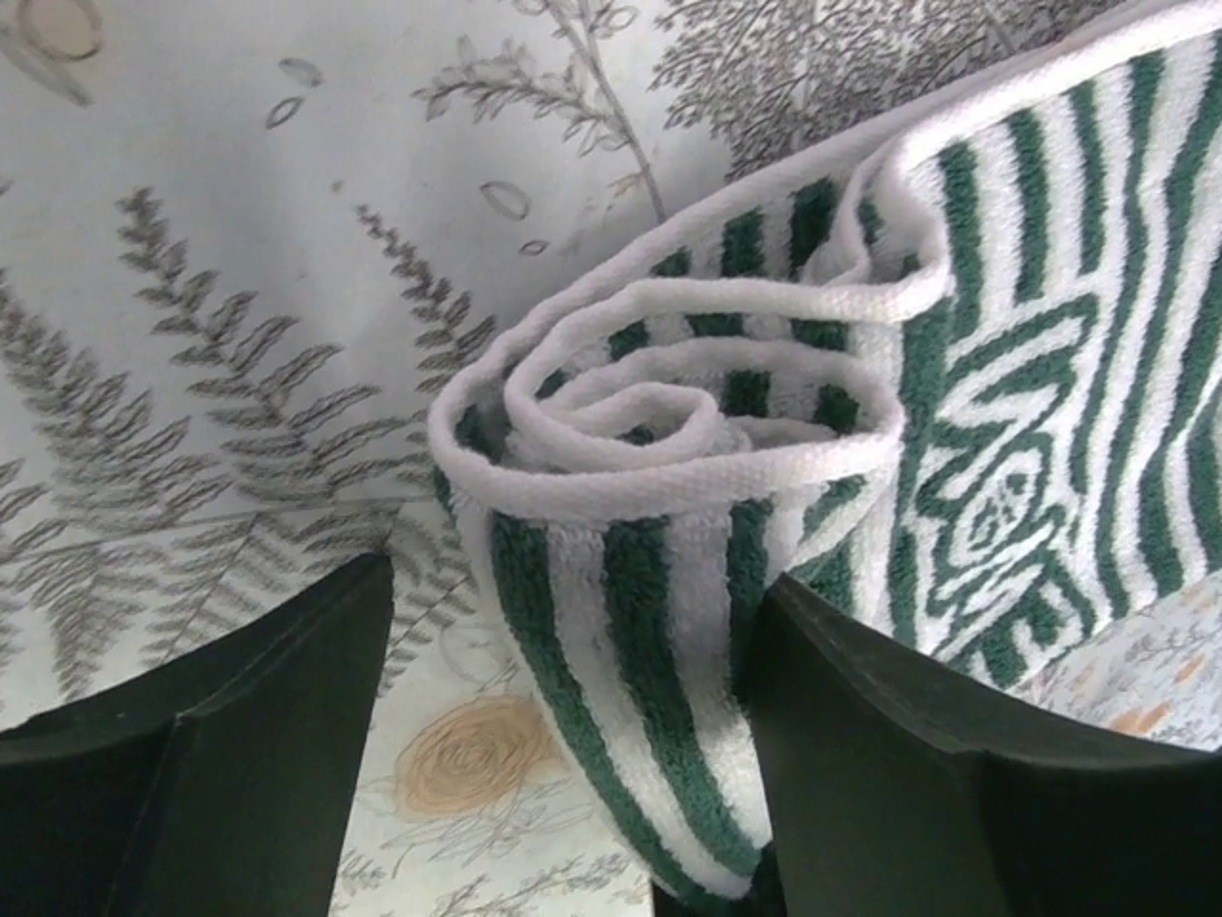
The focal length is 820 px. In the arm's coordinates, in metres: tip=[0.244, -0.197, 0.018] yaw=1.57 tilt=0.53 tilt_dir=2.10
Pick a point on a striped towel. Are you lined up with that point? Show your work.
Striped towel: at (1096, 234)
Spot straight below the gripper: (560, 574)
Offset right in the picture ≈ 0.117 m
Offset up in the picture ≈ 0.047 m
Picture right, in the arm's axes = (cos(yaw), sin(yaw)) = (cos(1.57), sin(1.57)) = (0.001, 1.000)
Picture up, in the arm's axes = (-sin(yaw), cos(yaw)) = (-1.000, 0.001)
Move = offset right * picture right + offset up * picture up = 0.117 * (0.001, 1.000) + 0.047 * (-1.000, 0.001) = (-0.047, 0.117) m
New position = tip + move = (0.244, -0.197) + (-0.047, 0.117) = (0.197, -0.080) m
Length of the move = sqrt((-0.047)^2 + 0.117^2) = 0.126 m
Lined up (within 0.02 m)? 0.126 >= 0.02, so no
